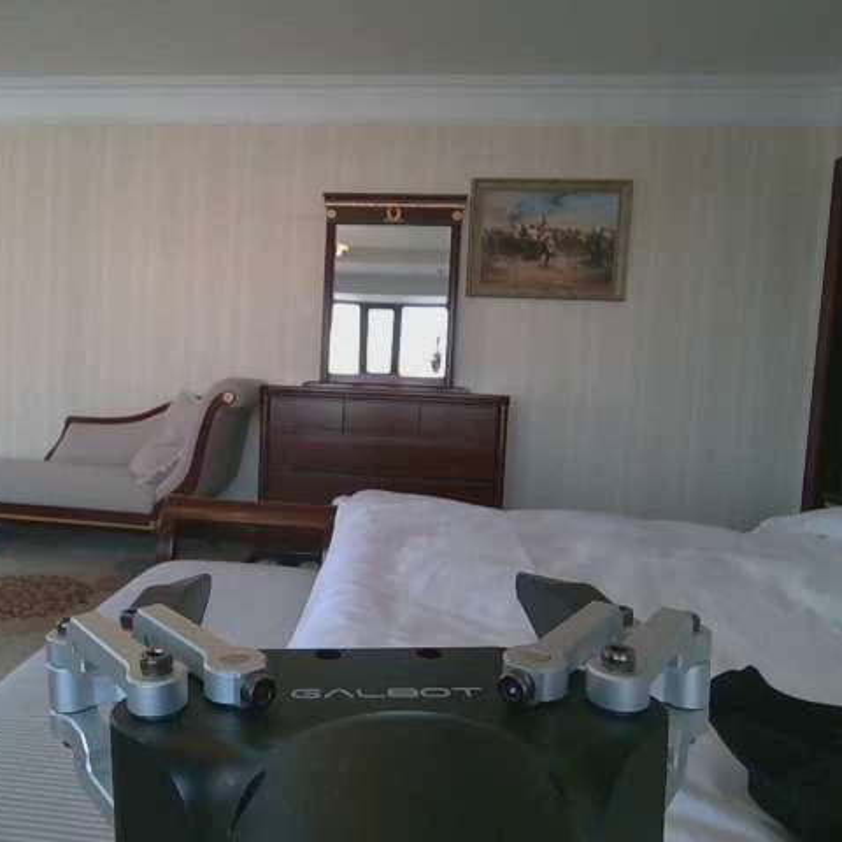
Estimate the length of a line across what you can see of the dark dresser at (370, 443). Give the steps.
True size: about 112.0 cm
Opposite edges: (262, 442), (504, 446)
Apparent size = sqrt((504 - 262)^2 + (446 - 442)^2) = 242 px
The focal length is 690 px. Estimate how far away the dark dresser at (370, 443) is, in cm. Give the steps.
Depth = focal length * true size / apparent size = 690 * 112.0 / 242 = 319.3 cm
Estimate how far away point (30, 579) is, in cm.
291.5
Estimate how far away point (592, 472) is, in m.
3.58
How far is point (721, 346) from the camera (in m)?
3.46
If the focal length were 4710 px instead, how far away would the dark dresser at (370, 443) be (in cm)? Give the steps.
Depth = focal length * true size / apparent size = 4710 * 112.0 / 242 = 2179.8 cm
